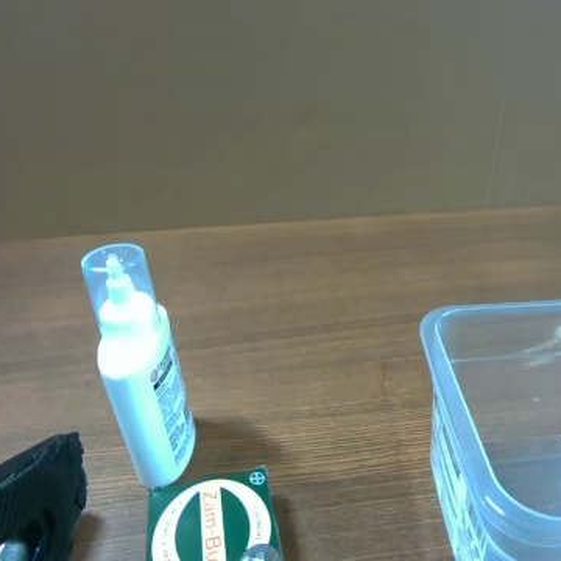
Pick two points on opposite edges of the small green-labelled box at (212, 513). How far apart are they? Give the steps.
Actual size ≈ 6.2 cm
Endpoints: (148, 513), (275, 513)
Apparent size = 275 - 148 = 127 px
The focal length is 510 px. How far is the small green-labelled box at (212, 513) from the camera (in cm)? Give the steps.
Depth = focal length × actual size / apparent size = 510 × 6.2 / 127 = 24.9 cm
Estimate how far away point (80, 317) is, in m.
0.45
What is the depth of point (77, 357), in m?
0.40
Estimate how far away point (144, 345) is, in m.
0.25
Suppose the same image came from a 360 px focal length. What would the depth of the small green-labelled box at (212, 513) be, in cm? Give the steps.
Depth = focal length × actual size / apparent size = 360 × 6.2 / 127 = 17.6 cm
